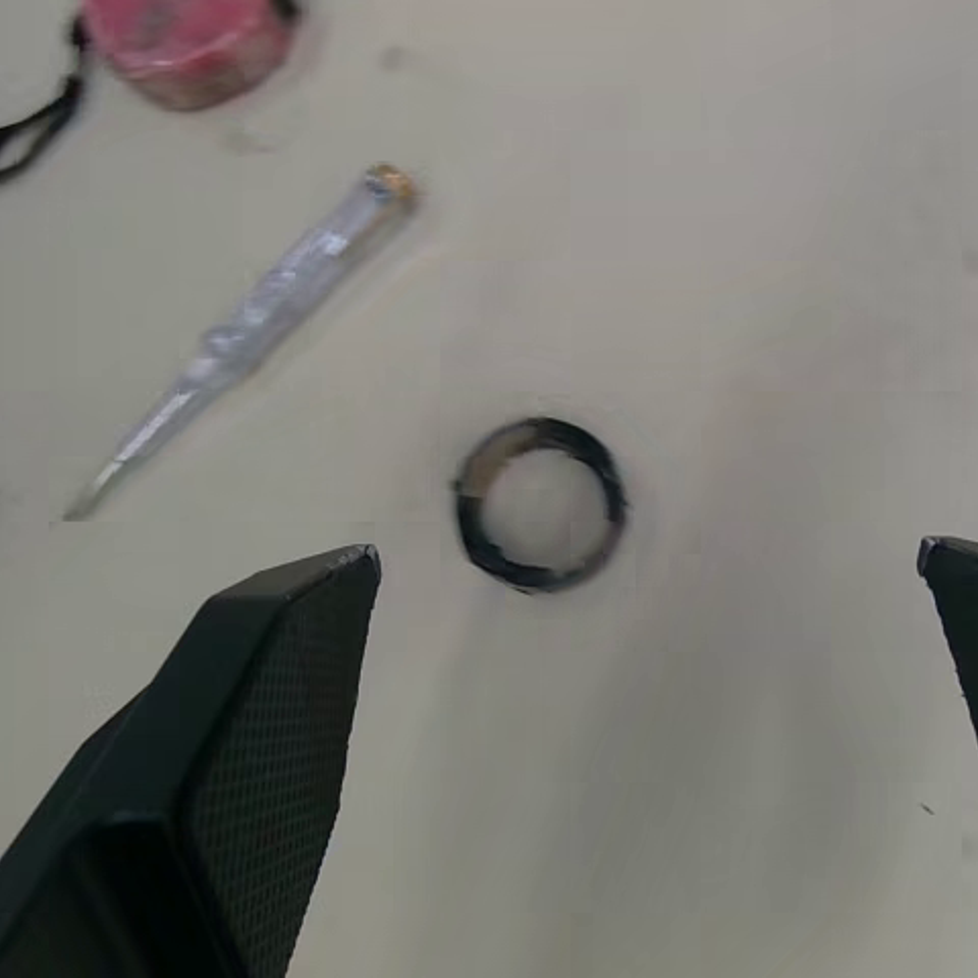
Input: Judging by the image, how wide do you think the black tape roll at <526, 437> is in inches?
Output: approximately 1.7 in
